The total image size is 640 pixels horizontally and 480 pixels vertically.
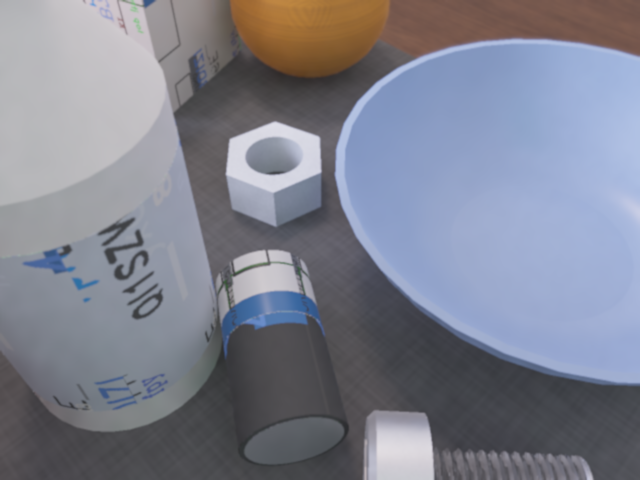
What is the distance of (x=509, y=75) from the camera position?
0.27 meters

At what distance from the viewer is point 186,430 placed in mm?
197

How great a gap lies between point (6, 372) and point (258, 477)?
98 mm

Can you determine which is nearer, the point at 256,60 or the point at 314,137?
the point at 314,137

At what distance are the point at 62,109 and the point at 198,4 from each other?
0.638 feet

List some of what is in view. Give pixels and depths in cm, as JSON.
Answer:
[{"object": "battery", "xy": [277, 361], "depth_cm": 17.6}]

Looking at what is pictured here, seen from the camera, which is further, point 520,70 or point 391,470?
point 520,70

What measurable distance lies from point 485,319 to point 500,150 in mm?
89

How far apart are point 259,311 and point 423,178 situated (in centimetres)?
10.5

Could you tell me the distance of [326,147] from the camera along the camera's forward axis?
288 mm

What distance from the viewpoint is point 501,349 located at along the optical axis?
0.534 feet

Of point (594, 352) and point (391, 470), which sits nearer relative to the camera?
point (391, 470)

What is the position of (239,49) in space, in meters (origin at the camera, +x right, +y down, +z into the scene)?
(-0.045, -0.107, 0.340)

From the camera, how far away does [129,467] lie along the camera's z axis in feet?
0.62

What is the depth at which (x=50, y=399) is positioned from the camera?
18.5 centimetres

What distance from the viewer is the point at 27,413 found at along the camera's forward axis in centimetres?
20.1

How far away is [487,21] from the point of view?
1857mm

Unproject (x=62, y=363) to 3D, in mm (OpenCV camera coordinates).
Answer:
(-69, 33, 163)
